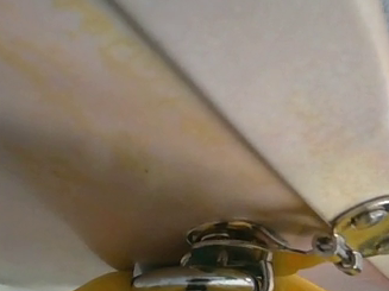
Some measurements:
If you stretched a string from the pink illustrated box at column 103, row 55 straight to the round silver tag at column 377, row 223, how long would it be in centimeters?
5.2
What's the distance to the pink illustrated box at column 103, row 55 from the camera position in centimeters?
5.1
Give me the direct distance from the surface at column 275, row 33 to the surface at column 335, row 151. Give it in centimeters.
2.2
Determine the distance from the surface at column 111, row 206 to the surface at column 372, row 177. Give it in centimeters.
4.2
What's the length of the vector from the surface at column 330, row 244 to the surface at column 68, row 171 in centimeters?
4.5
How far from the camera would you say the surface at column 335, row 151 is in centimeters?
6.4
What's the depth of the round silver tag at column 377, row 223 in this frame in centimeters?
7.6
